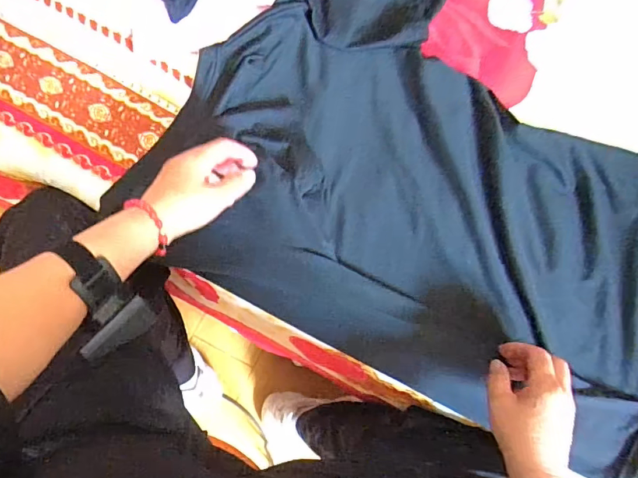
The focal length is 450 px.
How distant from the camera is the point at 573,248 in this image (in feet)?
1.932

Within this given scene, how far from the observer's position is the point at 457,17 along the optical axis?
0.653m

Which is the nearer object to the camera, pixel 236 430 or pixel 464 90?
pixel 464 90

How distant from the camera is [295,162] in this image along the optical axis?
518mm

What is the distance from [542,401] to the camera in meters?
0.434

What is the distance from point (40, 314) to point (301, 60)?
1.399 feet

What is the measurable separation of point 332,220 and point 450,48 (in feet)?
0.910

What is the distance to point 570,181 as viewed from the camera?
61.9 centimetres

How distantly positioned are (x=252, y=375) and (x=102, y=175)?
1.867ft

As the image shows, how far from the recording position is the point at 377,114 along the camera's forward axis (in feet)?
1.928

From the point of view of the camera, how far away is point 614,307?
0.565m

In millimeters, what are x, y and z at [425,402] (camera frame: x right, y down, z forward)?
(127, 201, 563)

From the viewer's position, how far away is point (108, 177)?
0.507 meters

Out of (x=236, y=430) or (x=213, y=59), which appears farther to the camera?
(x=236, y=430)

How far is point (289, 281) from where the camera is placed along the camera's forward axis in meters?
0.528

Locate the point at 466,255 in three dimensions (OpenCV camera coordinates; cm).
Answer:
(16.6, 2.3, 56.2)

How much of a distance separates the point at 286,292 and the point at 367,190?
0.155 meters

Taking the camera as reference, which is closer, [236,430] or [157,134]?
[157,134]

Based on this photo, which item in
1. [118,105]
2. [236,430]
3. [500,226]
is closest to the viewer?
[118,105]

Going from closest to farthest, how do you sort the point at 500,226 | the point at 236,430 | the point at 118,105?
the point at 118,105
the point at 500,226
the point at 236,430

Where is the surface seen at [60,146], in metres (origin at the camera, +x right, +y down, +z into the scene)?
(-0.300, -0.107, 0.497)

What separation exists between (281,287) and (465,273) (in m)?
0.215

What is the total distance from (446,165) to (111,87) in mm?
408
